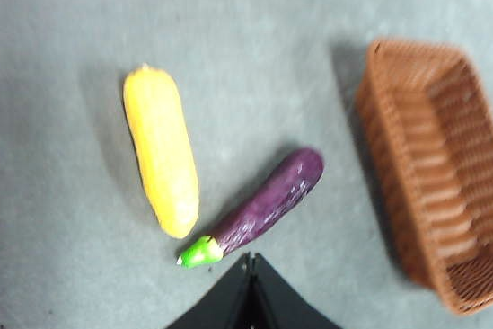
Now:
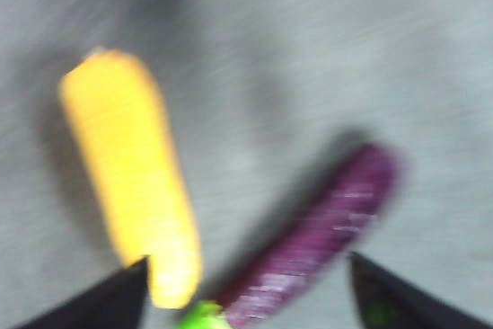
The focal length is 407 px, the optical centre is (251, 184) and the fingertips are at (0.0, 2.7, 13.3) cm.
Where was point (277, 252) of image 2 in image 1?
[252, 201]
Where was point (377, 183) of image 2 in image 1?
[311, 166]
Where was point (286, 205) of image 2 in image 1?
[250, 184]
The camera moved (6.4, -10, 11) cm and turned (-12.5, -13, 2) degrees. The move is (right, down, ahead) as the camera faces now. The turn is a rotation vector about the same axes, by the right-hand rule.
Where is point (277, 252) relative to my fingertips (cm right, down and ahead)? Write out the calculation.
Same point in image 1: (252, 201)
Lens distortion: small
With the camera's turn undone = (252, 201) rotated by (12.5, 13, -2) degrees = (346, 109)
Disparity in y = 109 − 252 = -143 px
Pixels from centre = 109 − 184 = -75 px
Depth = (focal length × move down − pixels from centre × move ahead) / disparity = (407 × (-10) − (-75) × 11) / (-143) = (-4070 − (-825)) / (-143) = -3245 / (-143) = 22.7 cm
Right of the camera = (x − centre x) × depth / focal length = (277 − 251) × 22.7 / 407 = 1.5 cm
Down from the camera = (y − centre y) × depth / focal length = (252 − 184) × 22.7 / 407 = 3.8 cm
Offset = (right, down, depth) − fingertips = (1.5, 3.8, 22.7) − (0.0, 2.7, 13.3) = (1.5, 1.1, 9.4) cm
Would closing now pinch that exact spot? no
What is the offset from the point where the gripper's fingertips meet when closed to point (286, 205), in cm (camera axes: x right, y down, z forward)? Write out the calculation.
Same point in image 1: (250, 184)
Lens distortion: small
With the camera's turn undone = (250, 184) rotated by (12.5, 13, -2) degrees = (344, 91)
Disparity in y = 91 − 205 = -114 px
Pixels from centre = 91 − 184 = -93 px
Depth = (focal length × move down − pixels from centre × move ahead) / disparity = (407 × (-10) − (-93) × 11) / (-114) = (-4070 − (-1023)) / (-114) = -3047 / (-114) = 26.7 cm
Right of the camera = (x − centre x) × depth / focal length = (286 − 251) × 26.7 / 407 = 2.3 cm
Down from the camera = (y − centre y) × depth / focal length = (205 − 184) × 26.7 / 407 = 1.4 cm
Offset = (right, down, depth) − fingertips = (2.3, 1.4, 26.7) − (0.0, 2.7, 13.3) = (2.3, -1.3, 13.4) cm
Would closing now pinch that exact spot? no
